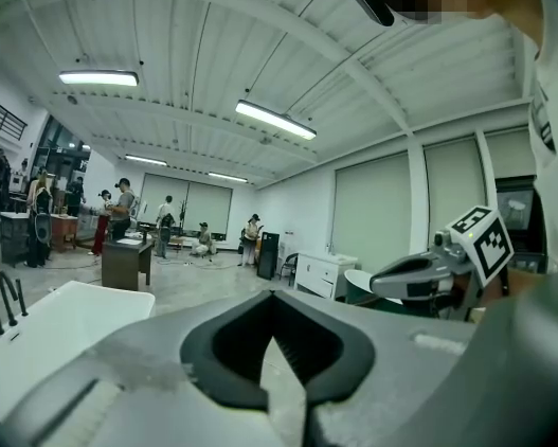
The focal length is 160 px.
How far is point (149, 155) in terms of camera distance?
3.294 metres

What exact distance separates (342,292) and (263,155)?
130.09 inches

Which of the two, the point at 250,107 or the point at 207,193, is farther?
the point at 207,193

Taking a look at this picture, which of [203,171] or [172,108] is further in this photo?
[203,171]

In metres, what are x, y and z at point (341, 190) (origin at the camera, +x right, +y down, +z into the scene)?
(1.280, -0.664, 3.101)

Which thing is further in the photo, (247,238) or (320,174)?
(247,238)

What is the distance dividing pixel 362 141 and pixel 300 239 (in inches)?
98.80

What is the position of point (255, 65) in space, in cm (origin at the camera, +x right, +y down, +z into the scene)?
(-22.4, -170.1, 122.8)

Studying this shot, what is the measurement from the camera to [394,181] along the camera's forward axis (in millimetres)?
2175

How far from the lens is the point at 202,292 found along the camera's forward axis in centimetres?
232.2

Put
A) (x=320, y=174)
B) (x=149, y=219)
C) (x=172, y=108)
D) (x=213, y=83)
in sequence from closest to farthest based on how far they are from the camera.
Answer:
1. (x=213, y=83)
2. (x=172, y=108)
3. (x=320, y=174)
4. (x=149, y=219)

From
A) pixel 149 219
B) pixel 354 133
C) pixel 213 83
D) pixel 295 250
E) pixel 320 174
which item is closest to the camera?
pixel 213 83

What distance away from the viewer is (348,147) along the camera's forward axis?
2.556 m

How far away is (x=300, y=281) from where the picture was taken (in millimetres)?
2977

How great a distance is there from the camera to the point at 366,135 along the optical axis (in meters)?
2.239

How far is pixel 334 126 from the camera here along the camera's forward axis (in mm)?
2244

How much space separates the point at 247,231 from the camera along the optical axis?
4244mm

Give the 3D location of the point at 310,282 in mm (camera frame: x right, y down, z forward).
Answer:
(562, 1039, 2740)

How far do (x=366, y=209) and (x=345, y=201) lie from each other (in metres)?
0.490

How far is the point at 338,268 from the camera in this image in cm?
229.2

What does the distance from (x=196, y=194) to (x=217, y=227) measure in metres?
1.370

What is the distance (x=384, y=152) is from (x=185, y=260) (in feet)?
16.807

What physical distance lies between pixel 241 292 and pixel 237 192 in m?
3.704
